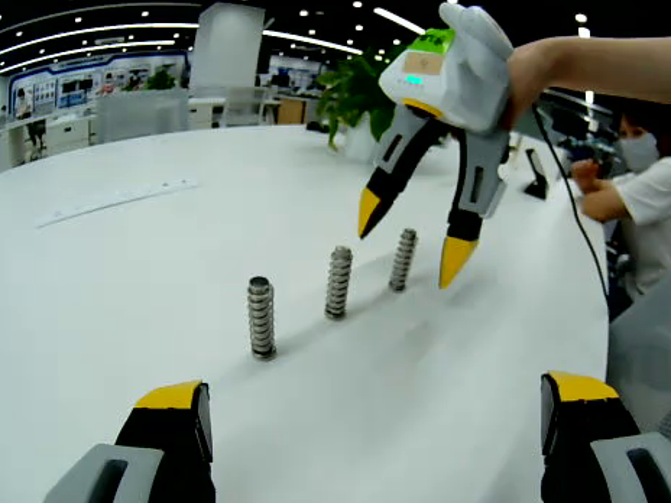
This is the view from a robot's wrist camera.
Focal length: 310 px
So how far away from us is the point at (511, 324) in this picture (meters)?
0.25 meters
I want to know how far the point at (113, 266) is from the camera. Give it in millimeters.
252 millimeters
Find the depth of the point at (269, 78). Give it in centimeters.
523 centimeters
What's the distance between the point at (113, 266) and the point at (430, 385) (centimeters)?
30 centimeters
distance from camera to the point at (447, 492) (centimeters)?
12 centimeters
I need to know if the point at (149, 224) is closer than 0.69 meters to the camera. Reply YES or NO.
YES
